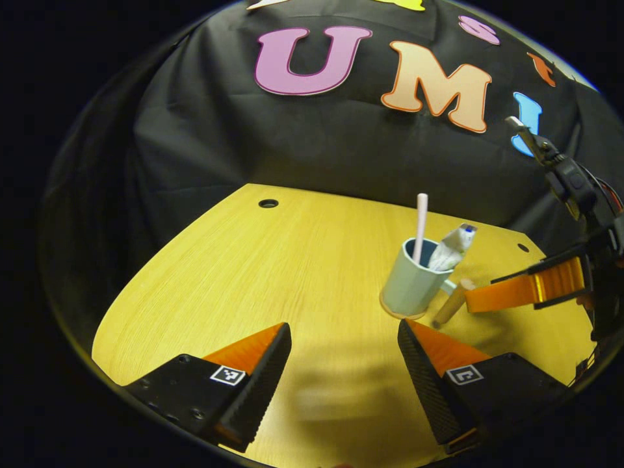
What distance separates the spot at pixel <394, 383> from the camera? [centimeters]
16.0
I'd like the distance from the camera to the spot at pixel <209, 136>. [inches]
21.2
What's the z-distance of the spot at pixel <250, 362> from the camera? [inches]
3.4
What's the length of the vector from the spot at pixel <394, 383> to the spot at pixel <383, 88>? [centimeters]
68.2
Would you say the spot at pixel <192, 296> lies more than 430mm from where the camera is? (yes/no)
no
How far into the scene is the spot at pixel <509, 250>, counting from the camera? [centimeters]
41.5
